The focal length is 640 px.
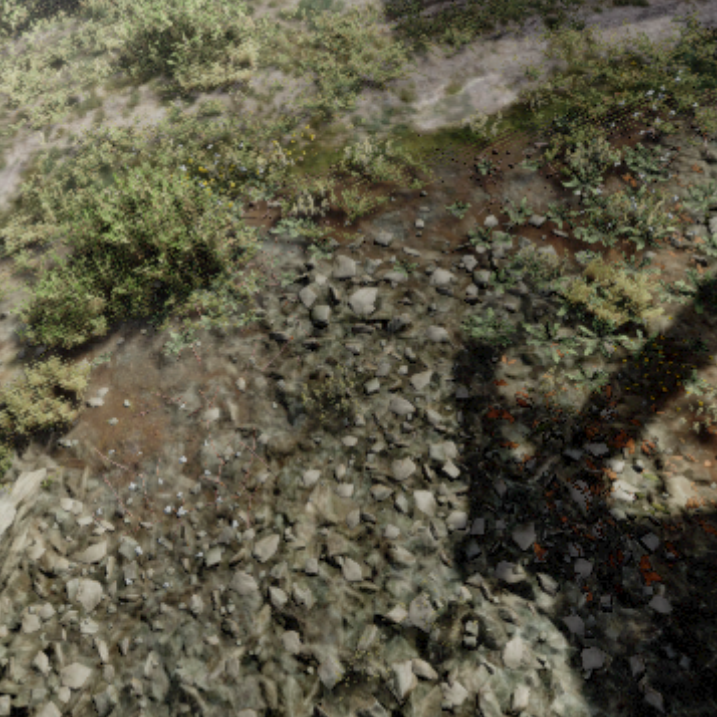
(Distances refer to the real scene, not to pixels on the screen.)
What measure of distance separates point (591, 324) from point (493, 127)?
243 centimetres

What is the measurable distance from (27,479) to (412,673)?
329 cm

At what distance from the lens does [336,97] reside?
276 inches

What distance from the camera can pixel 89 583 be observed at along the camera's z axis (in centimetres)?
475

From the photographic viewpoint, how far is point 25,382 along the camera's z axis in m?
5.70

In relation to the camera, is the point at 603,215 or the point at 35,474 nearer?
the point at 35,474

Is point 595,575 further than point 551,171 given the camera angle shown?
No

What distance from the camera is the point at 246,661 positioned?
447 cm

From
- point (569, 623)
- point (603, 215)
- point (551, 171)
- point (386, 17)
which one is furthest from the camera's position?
point (386, 17)

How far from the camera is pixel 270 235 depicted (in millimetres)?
6291

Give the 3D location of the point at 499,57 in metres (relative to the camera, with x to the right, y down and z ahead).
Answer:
(1.55, -3.39, 7.06)

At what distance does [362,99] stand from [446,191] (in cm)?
164

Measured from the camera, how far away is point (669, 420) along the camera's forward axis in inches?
196

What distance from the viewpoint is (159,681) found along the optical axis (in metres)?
4.45

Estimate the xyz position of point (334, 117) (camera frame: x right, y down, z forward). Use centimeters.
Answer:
(-28, -272, 695)

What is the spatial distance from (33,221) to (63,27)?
3968 mm

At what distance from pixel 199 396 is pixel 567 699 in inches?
131

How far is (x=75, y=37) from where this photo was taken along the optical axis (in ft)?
27.3

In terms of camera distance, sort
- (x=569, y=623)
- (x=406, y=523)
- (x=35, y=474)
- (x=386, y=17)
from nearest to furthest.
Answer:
(x=569, y=623), (x=406, y=523), (x=35, y=474), (x=386, y=17)

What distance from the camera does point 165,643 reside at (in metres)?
4.55

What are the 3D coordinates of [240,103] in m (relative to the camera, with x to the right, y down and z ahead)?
(-1.42, -3.06, 7.25)

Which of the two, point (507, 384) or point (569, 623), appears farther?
point (507, 384)

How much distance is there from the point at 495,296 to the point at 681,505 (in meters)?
2.04
